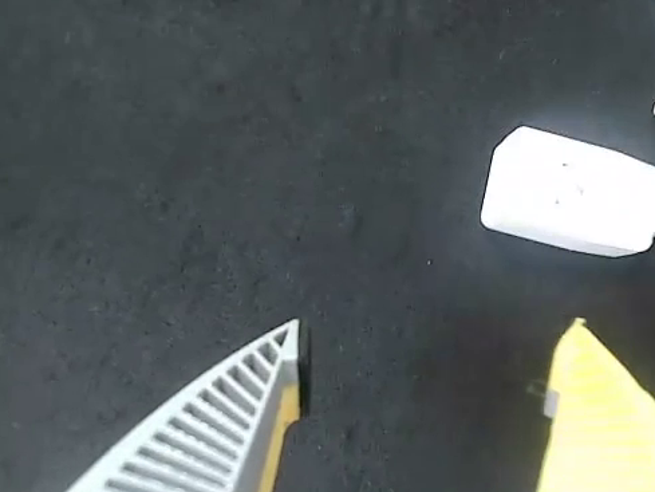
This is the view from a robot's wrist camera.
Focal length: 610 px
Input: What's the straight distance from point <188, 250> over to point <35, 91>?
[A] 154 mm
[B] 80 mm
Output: B
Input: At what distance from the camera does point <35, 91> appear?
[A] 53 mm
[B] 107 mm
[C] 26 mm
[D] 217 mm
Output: D
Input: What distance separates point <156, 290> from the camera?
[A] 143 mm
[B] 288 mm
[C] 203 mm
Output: C
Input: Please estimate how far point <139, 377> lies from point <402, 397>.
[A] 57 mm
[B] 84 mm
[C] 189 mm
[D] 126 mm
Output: B
